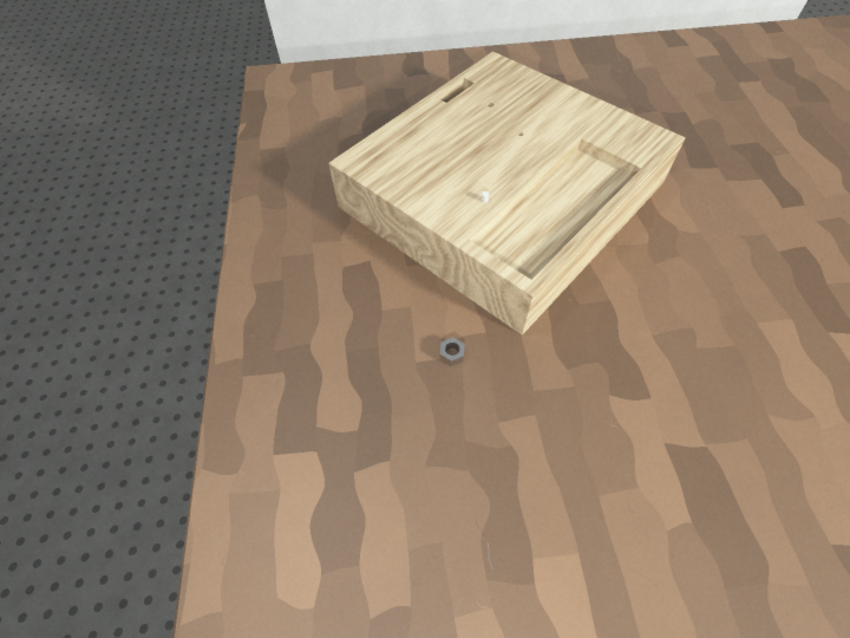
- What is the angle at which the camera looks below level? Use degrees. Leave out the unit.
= 57
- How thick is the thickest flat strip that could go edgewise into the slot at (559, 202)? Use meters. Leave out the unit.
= 0.052
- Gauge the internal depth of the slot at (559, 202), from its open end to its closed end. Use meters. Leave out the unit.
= 0.009
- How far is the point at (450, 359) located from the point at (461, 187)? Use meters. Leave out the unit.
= 0.129
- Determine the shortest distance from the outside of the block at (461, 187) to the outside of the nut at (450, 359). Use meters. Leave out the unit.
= 0.036
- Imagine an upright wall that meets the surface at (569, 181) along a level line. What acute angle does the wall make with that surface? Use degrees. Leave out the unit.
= 90
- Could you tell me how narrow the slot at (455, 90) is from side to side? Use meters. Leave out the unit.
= 0.013
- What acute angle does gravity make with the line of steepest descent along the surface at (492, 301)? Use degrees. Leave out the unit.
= 0
